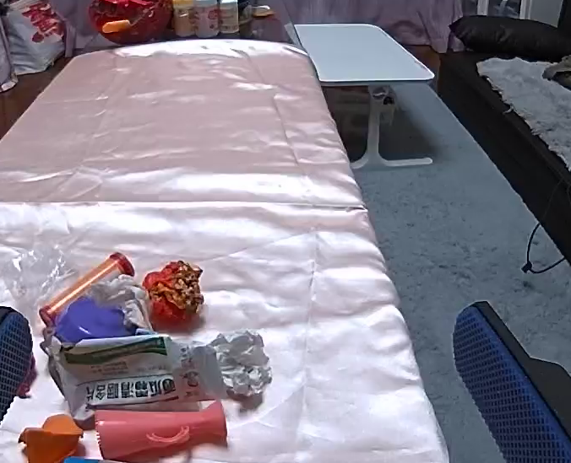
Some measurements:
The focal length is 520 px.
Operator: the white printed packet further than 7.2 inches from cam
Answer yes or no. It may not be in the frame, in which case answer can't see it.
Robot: Yes
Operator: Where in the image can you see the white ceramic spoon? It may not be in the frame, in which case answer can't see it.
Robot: can't see it
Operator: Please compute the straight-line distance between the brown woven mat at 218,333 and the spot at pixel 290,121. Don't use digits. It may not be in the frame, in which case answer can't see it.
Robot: can't see it
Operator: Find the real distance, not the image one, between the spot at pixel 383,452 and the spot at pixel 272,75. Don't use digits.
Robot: Thirty inches
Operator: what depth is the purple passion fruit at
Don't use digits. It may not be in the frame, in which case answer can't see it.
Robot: can't see it
